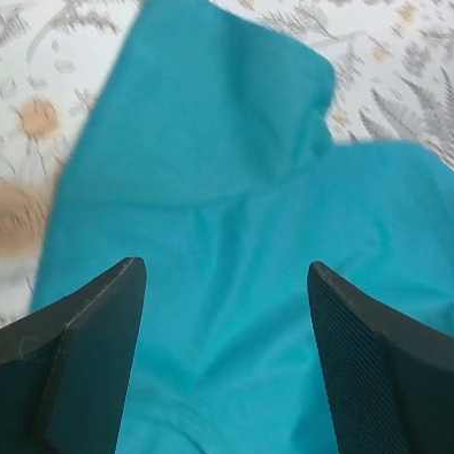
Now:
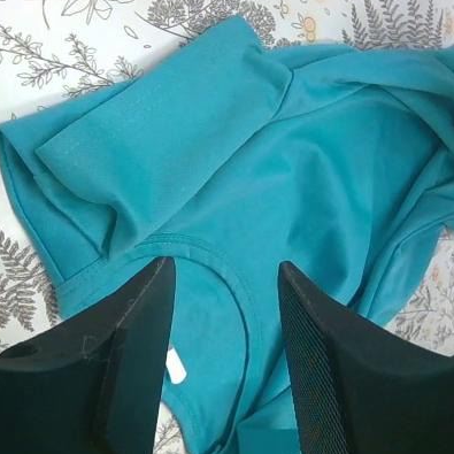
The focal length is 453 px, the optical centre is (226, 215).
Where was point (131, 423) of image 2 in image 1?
on the gripper
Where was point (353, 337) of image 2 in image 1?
on the gripper
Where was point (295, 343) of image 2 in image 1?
on the gripper
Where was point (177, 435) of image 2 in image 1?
out of view
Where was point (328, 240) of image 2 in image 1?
hidden
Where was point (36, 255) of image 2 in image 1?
out of view
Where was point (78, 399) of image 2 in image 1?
on the gripper
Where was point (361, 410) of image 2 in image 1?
on the gripper
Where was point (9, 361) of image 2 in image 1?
on the gripper
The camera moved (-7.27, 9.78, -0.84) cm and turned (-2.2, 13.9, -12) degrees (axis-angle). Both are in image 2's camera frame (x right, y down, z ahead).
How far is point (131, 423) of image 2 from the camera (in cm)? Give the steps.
Match in image 1: it moves with the camera, so can't triangulate
Depth by eye ≈ 8.5 cm
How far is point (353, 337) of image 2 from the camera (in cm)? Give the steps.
Match in image 1: it moves with the camera, so can't triangulate
Depth by eye ≈ 8.3 cm
